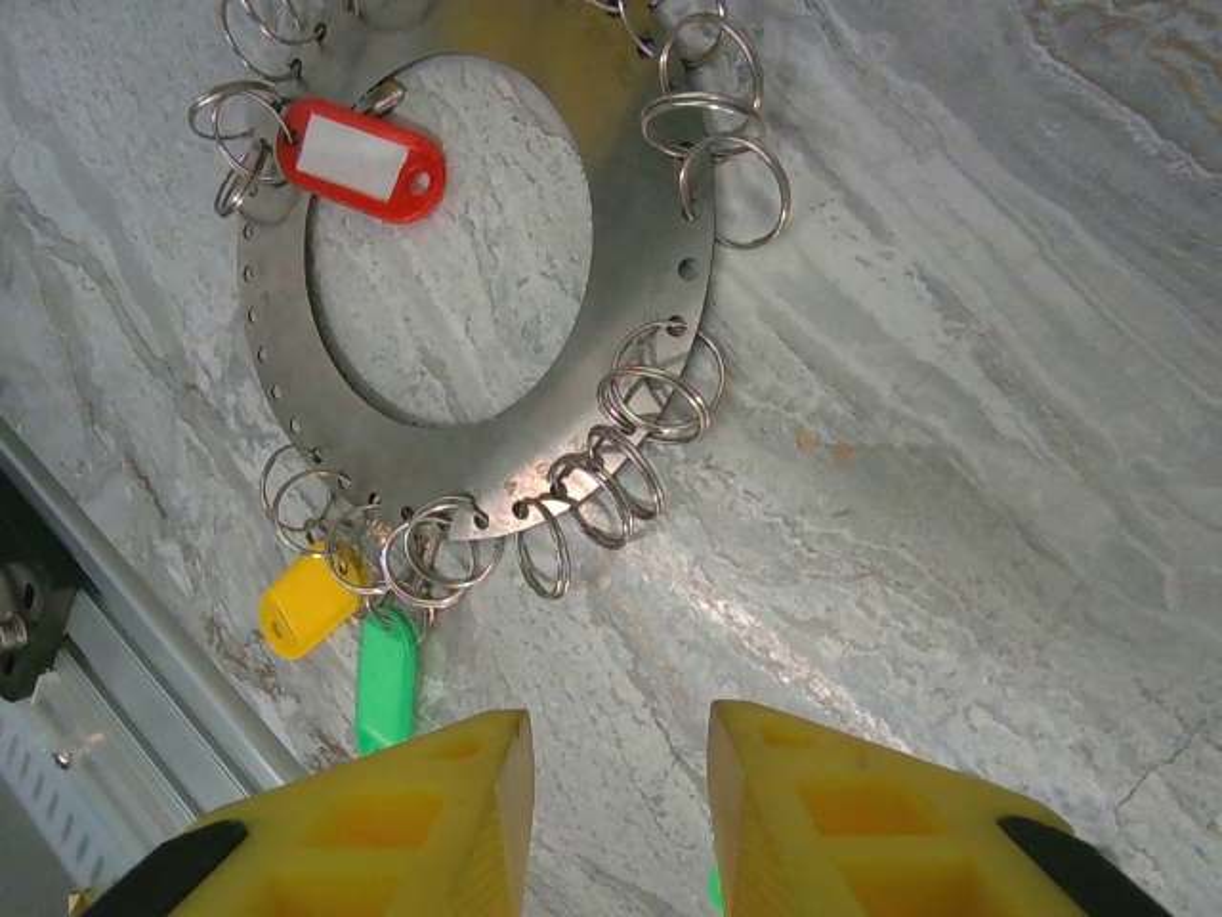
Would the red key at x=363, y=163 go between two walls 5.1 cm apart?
Yes.
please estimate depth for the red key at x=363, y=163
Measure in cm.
Somewhere near 18.1 cm.
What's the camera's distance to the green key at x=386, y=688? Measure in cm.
That's 19.6 cm.
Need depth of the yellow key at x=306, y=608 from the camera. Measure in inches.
Estimated at 8.1 in.
